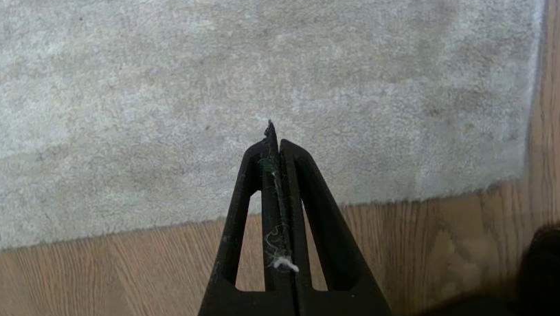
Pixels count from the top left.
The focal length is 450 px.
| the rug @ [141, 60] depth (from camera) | 0.432 m |
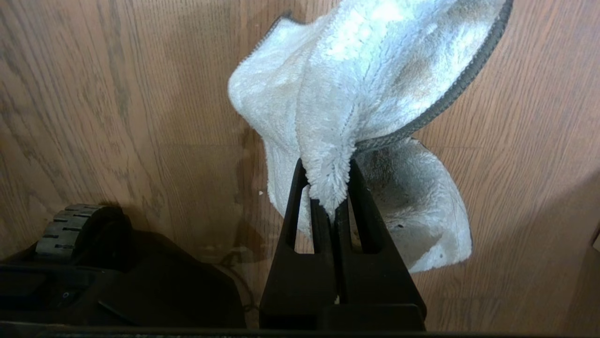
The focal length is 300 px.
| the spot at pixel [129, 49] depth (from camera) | 0.413 m |
